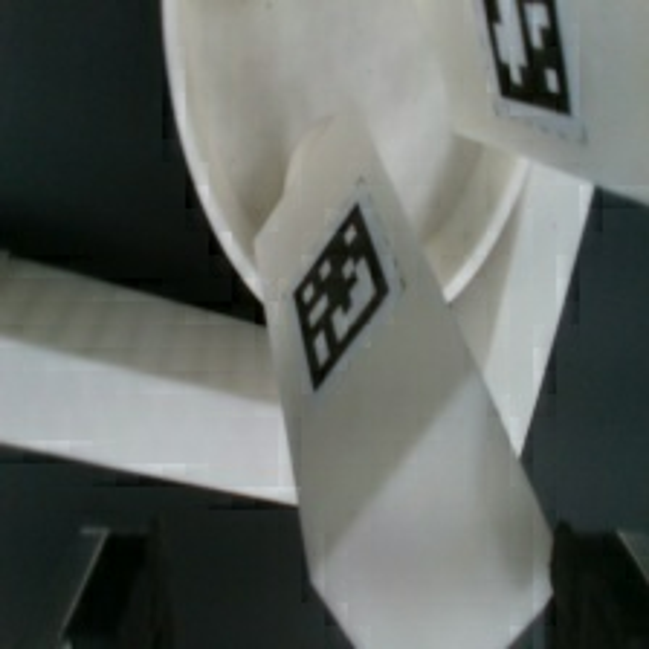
lens-to-point at (x=239, y=404) distance:
143 millimeters
distance from the point at (x=395, y=311) to the point at (x=239, y=404):
69 millimeters
lens-to-point at (x=473, y=563) distance:
86 millimeters
the point at (x=30, y=331) depth from viewpoint:
136 millimeters
the point at (x=94, y=169) to the point at (x=30, y=221) straight line:
23 millimeters
depth margin the point at (x=94, y=169) over the point at (x=395, y=311):
57 millimeters
